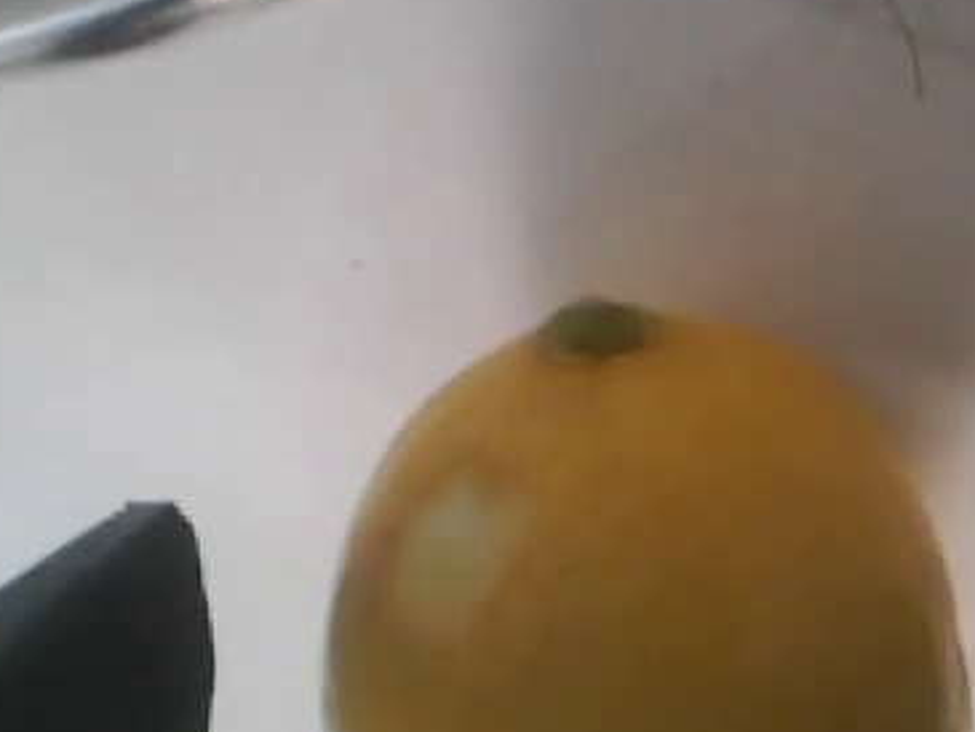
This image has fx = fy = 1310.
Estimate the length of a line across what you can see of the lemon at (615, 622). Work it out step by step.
Real size ~ 5.3 cm
Opposite edges: (332, 622), (954, 622)
Size in pixels = 954 - 332 = 622 px
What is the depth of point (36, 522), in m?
0.18
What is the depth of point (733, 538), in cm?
9.9
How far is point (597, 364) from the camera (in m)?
0.11
